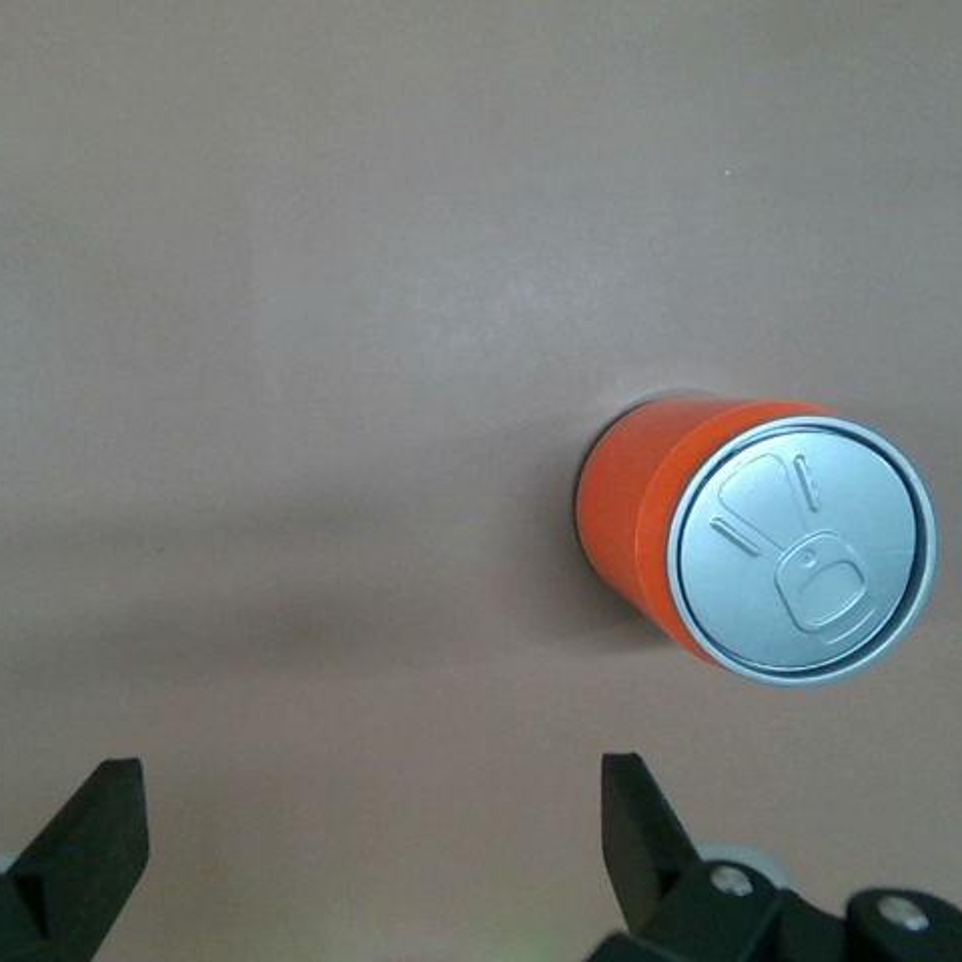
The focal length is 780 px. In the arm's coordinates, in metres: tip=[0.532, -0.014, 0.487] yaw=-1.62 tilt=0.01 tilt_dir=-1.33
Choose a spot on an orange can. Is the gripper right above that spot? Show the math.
Orange can: pixel (766, 530)
Where the gripper would land: (402, 489)
Error right in the picture ≈ 0.216 m
Error up in the picture ≈ -0.004 m
Picture right, in the arm's axes = (cos(yaw), sin(yaw)) = (cos(-1.62), sin(-1.62)) = (-0.049, -0.999)
Picture up, in the arm's axes = (-sin(yaw), cos(yaw)) = (0.999, -0.049)
Move = error right × picture right + error up × picture up = 0.216 × (-0.049, -0.999) + (-0.004) × (0.999, -0.049) = (-0.015, -0.216) m
New position = tip + move = (0.532, -0.014) + (-0.015, -0.216) = (0.517, -0.230) m
Distance to move = √((-0.015)² + (-0.216)²) = 0.217 m
Lined up (within 0.02 m)? 0.217 ≥ 0.02, so no
